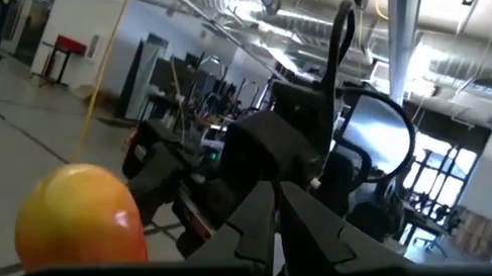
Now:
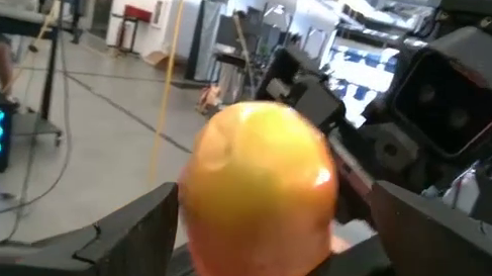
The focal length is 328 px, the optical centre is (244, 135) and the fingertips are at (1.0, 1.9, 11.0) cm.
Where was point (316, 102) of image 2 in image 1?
[159, 164]
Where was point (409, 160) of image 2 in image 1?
[227, 205]
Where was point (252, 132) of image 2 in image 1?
[67, 187]
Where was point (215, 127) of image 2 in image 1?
[42, 182]
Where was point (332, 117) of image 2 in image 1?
[176, 175]
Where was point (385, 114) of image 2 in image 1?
[218, 172]
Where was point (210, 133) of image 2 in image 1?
[37, 186]
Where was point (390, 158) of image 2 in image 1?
[216, 205]
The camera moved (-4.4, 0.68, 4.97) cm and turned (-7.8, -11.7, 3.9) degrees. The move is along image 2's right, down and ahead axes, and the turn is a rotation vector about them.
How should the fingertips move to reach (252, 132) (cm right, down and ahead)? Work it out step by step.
Same point in image 1: (67, 187)
Lens distortion: small
With the camera's turn undone = (67, 187) rotated by (7.8, 11.7, -3.9) degrees = (150, 148)
Disparity in x = 150 - 252 = -102 px
Pixels from centre = 150 - 244 = -94 px
Depth = (focal length * move right - pixels from centre * move ahead) / disparity = (328 * (-4.4) - (-94) * 4.97) / (-102) = (-1443.2 - (-467.18)) / (-102) = -976.02 / (-102) = 9.6 cm
Right of the camera = (x - centre x) * depth / focal length = (252 - 244) * 9.6 / 328 = 0.2 cm
Down from the camera = (y - centre y) * depth / focal length = (132 - 135) * 9.6 / 328 = -0.1 cm
From the fingertips = (right, down, depth) - fingertips = (0.2, -0.1, 9.6) - (1.0, 1.9, 11.0) = (-0.8, -2.0, -1.4) cm
Would closing now pinch that exact spot? no
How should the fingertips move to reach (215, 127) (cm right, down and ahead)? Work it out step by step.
Same point in image 1: (42, 182)
Lens distortion: small
With the camera's turn undone = (42, 182) rotated by (7.8, 11.7, -3.9) degrees = (129, 145)
Disparity in x = 129 - 215 = -86 px
Pixels from centre = 129 - 244 = -115 px
Depth = (focal length * move right - pixels from centre * move ahead) / disparity = (328 * (-4.4) - (-115) * 4.97) / (-86) = (-1443.2 - (-571.55)) / (-86) = -871.65 / (-86) = 10.1 cm
Right of the camera = (x - centre x) * depth / focal length = (215 - 244) * 10.1 / 328 = -0.9 cm
Down from the camera = (y - centre y) * depth / focal length = (127 - 135) * 10.1 / 328 = -0.2 cm
From the fingertips = (right, down, depth) - fingertips = (-0.9, -0.2, 10.1) - (1.0, 1.9, 11.0) = (-1.9, -2.1, -0.9) cm
Would closing now pinch that exact spot? no
